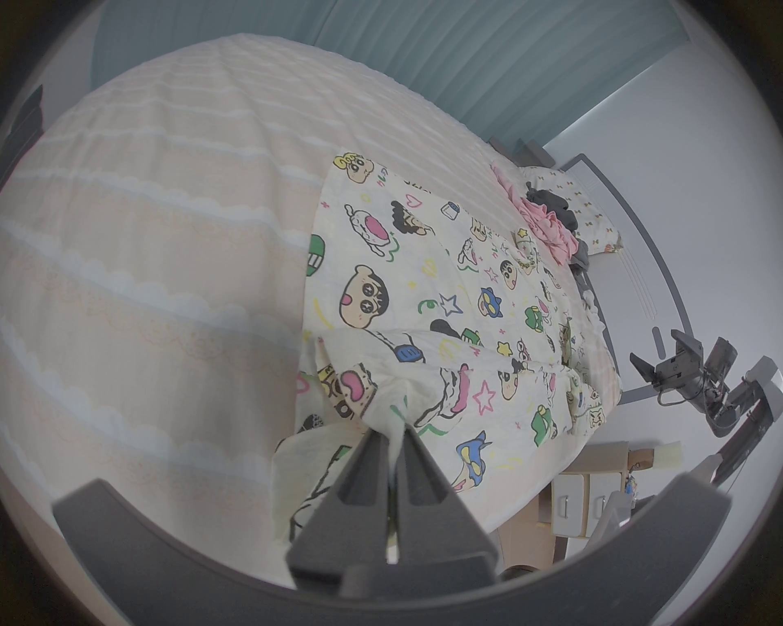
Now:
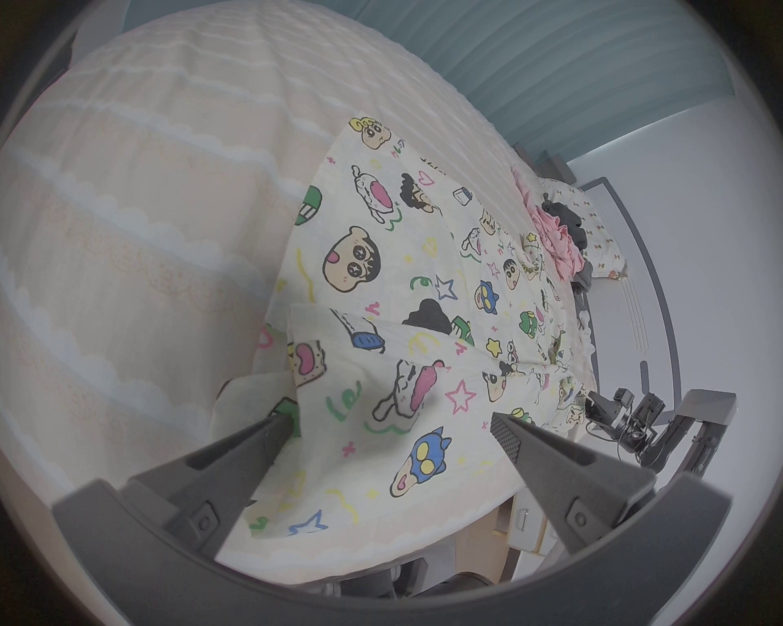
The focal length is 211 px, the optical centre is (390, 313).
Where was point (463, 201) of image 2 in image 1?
[452, 215]
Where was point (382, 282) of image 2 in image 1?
[393, 312]
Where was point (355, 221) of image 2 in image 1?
[358, 260]
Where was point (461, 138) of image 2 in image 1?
[438, 148]
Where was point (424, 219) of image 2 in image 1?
[419, 243]
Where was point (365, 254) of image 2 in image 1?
[373, 290]
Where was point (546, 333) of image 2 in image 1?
[553, 323]
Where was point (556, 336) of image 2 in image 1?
[563, 323]
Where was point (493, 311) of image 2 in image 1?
[498, 314]
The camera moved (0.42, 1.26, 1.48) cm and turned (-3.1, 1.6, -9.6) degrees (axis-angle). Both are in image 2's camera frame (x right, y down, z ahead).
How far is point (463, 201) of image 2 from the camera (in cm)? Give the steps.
Match in image 1: (452, 215)
Lens distortion: too large to triangulate
Depth ≈ 23.6 cm
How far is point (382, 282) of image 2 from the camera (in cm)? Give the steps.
Match in image 1: (393, 312)
Lens distortion: small
Corrected for the turn = (393, 312) rotated by (3.1, -1.6, 9.6) degrees = (388, 301)
Shift in y = 301 - 282 = 19 px
Pixels from centre = 301 - 313 = -12 px
Depth = (focal length · move down - pixels from centre · move ahead) / shift = (211 · 1.26 - (-12) · 1.48) / 19 = (265.86 - (-17.76)) / 19 = 283.62 / 19 = 14.9 cm
